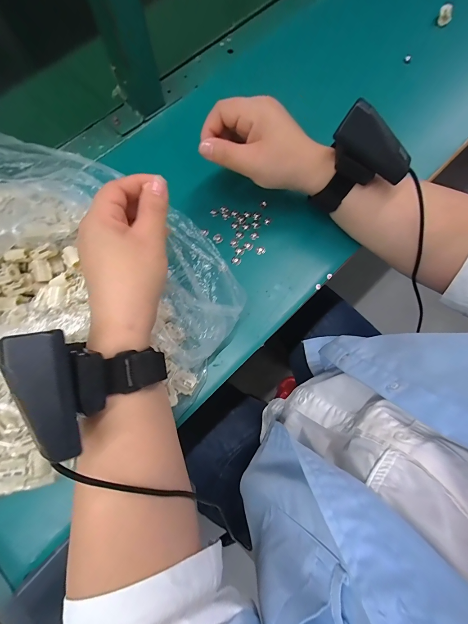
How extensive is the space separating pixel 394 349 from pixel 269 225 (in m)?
0.185

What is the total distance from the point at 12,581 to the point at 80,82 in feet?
1.880

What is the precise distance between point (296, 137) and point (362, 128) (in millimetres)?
57

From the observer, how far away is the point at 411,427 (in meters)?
0.205

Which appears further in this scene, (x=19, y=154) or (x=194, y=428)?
(x=194, y=428)

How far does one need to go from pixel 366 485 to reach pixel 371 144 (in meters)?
0.255

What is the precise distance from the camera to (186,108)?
0.377 metres

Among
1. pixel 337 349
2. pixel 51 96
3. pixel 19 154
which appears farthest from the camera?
pixel 51 96

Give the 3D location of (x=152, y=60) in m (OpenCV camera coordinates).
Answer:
(-0.093, -0.289, 0.323)

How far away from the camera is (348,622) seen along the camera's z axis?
149 mm

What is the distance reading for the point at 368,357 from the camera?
11.34 inches

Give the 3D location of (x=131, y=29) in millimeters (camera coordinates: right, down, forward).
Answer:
(-106, -294, 292)

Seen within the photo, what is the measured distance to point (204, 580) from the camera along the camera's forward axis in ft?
0.632

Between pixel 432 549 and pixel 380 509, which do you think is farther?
pixel 380 509

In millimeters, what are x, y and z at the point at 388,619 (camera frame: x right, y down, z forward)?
(68, 135, 123)

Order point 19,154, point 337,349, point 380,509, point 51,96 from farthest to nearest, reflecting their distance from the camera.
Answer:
point 51,96, point 337,349, point 19,154, point 380,509

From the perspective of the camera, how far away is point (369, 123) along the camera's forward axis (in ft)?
0.732

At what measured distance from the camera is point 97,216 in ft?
0.640

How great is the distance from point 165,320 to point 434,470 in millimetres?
238

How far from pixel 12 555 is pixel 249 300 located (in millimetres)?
315

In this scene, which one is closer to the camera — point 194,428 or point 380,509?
point 380,509

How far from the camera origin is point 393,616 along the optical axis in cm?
12.3

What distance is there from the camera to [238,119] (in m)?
0.252
